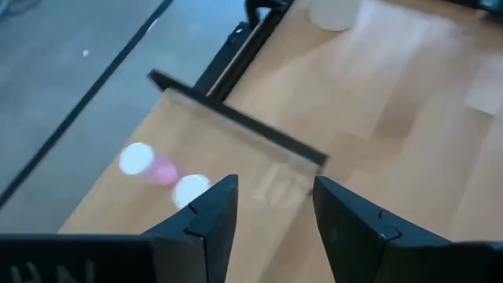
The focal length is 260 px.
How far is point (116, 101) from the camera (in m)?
1.604
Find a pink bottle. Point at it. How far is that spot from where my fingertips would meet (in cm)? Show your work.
Where the fingertips would meet: at (277, 188), depth ≈ 11.0 cm
Pink bottle: at (142, 162), depth ≈ 20.3 cm
Forward = object depth - fingertip depth = 20.3 - 11.0 = 9.3 cm
Right of the fingertips ≈ -9.9 cm
Down from the fingertips ≈ -0.4 cm
Straight-line distance = √(forward² + right² + down²) = √(9.3² + (-9.9)² + (-0.4)²) = 13.6 cm
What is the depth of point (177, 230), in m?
0.062
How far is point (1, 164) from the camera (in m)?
1.579
